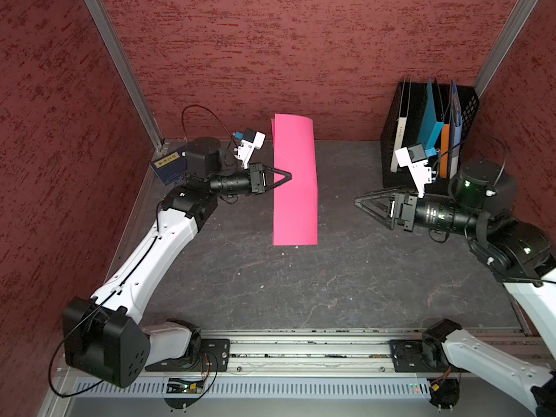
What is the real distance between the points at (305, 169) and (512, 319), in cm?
70.6
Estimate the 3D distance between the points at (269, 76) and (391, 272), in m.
0.737
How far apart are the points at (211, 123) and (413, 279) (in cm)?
89.6
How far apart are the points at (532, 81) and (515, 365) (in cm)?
72.0
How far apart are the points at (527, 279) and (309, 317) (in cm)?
55.8
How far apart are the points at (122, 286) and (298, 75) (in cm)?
82.0
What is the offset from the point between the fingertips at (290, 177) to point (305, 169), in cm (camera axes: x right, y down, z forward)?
3.6, -1.9, 2.8
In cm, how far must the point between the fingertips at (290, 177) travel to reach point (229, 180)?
14.0
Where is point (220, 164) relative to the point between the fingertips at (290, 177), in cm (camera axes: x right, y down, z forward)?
-14.0, -2.9, -8.4
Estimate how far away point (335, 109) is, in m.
1.143
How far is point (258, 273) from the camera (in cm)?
89.3
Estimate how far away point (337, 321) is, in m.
0.812
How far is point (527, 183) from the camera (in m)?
0.855
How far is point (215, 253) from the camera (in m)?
0.930
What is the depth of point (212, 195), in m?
0.581
